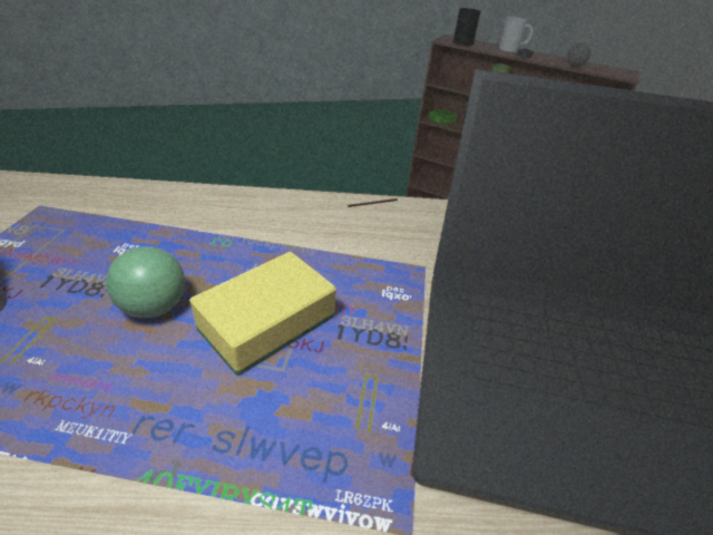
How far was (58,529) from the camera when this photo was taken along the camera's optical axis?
0.902 feet

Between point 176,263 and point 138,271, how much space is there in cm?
3.7

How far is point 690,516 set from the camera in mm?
300

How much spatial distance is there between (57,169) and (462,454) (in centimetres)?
253.0

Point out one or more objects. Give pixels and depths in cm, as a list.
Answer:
- laptop [575, 309]: 45.5 cm
- ball [145, 282]: 37.5 cm
- sponge [263, 311]: 37.8 cm

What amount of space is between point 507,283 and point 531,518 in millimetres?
237

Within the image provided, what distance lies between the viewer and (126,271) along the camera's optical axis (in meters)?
0.37

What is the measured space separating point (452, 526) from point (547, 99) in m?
0.39

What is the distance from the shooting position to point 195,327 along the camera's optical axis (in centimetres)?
41.1

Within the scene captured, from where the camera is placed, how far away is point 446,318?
0.43 meters

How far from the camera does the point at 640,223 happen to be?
441 mm

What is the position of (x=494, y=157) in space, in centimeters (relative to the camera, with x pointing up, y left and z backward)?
(11.4, -14.3, -44.8)

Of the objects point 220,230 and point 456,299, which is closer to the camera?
point 456,299

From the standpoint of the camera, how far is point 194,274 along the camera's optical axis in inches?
18.40

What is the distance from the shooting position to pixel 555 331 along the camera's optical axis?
426 millimetres

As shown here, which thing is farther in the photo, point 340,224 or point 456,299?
point 340,224

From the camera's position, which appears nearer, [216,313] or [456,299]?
[216,313]

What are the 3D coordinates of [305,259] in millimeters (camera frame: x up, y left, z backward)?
(10, 59, -503)
